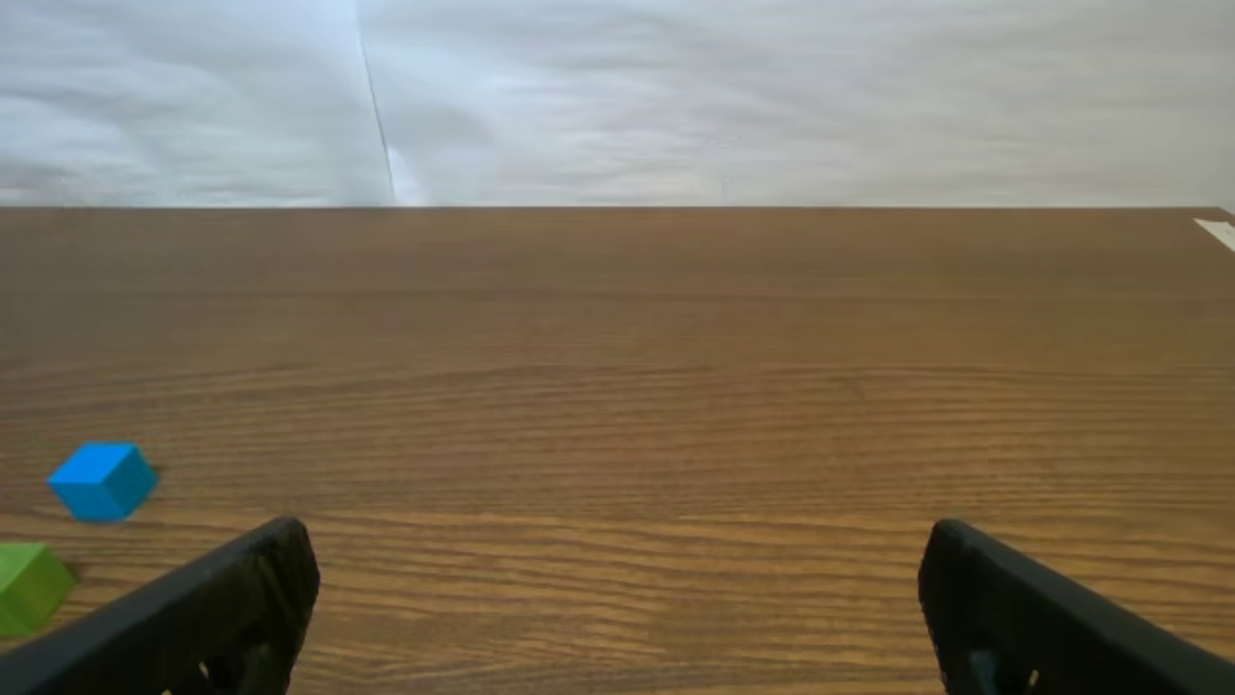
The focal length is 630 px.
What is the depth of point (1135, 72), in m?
0.524
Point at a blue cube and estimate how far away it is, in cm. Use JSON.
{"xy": [101, 481], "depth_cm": 29.4}
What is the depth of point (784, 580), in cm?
27.6
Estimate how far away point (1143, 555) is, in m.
0.284
